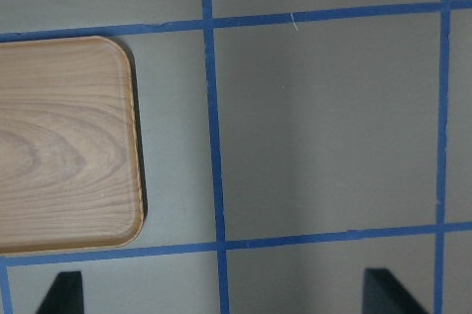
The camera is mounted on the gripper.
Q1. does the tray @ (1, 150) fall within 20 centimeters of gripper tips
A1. no

